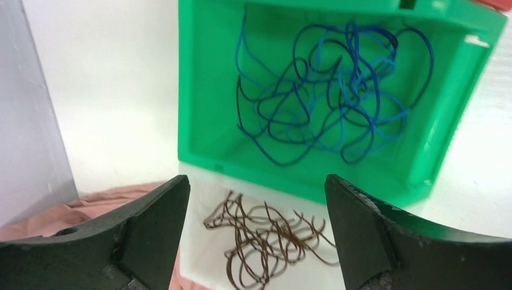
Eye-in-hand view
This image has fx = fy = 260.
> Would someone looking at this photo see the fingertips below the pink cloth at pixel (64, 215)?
no
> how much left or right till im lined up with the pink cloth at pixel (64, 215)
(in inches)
left: 10.4in
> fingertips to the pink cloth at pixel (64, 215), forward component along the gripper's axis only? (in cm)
7.2cm
